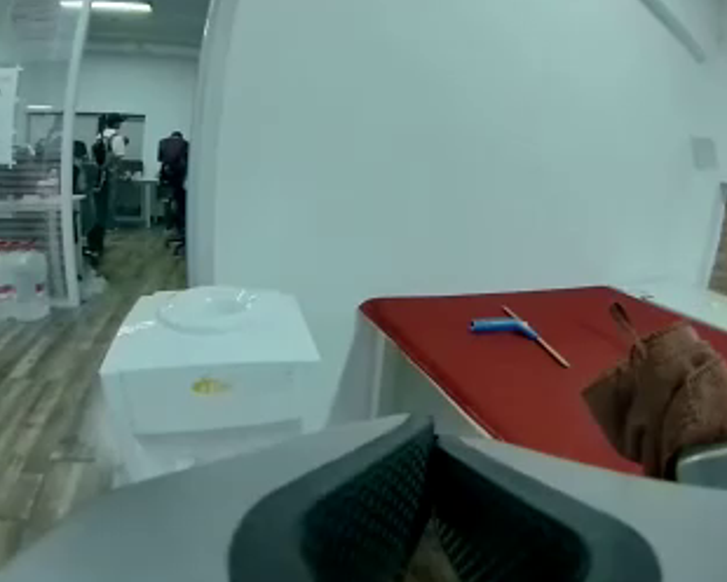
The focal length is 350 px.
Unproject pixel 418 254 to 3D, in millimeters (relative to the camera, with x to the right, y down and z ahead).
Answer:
(160, -107, 1024)

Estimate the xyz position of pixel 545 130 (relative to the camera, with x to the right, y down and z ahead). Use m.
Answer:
(0.611, -0.556, 1.036)

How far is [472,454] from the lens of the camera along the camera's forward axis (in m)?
0.090

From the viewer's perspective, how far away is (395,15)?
2.521ft

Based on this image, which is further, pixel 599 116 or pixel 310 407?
pixel 599 116

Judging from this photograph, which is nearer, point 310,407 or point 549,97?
point 310,407

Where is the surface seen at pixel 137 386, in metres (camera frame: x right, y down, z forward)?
(-0.302, 0.127, 0.443)

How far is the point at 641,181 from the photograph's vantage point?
131.2 cm

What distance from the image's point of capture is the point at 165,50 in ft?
13.801

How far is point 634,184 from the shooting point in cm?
129.7

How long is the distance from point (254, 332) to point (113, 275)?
3.397 metres

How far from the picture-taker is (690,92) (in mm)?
1285

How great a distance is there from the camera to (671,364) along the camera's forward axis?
0.492 feet

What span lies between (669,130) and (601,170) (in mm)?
682

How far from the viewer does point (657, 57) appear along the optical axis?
112.4 centimetres

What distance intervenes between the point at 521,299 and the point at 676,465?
1.053 meters

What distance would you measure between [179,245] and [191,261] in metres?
1.847

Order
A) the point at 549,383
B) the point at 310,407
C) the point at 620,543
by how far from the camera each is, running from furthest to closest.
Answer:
the point at 549,383 → the point at 310,407 → the point at 620,543

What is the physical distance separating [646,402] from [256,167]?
83.8 centimetres

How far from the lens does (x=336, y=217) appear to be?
2.970 feet

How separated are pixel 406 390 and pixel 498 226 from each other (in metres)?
0.611

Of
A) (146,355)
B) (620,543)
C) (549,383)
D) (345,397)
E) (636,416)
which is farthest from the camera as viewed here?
(345,397)
